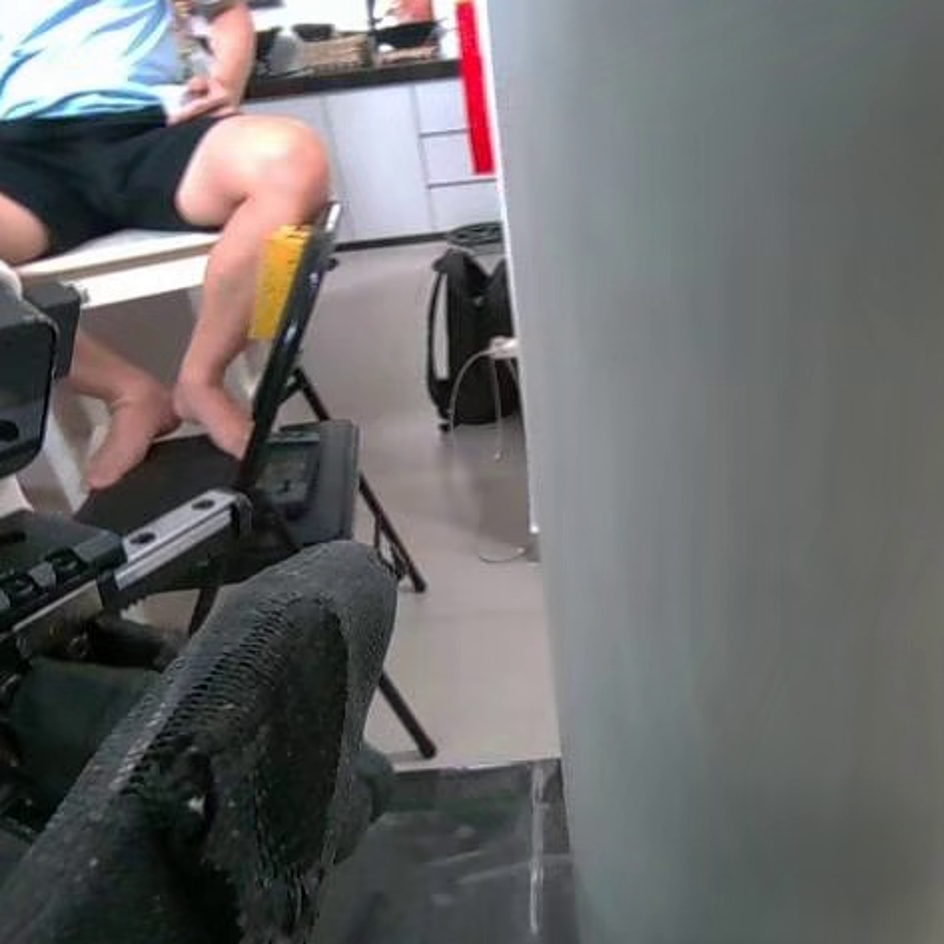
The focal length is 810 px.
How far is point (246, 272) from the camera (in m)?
0.940
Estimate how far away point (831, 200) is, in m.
0.047
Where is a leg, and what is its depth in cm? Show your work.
Position in the image: (256, 178)
Endpoints: (180, 414), (277, 118)
Apparent size = √((277 - 180)² + (414 - 118)²) = 311 px
Real size ≈ 37.9 cm
Distance = focal length × real size / apparent size = 810 × 37.9 / 311 = 98.7 cm
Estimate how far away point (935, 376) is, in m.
0.050
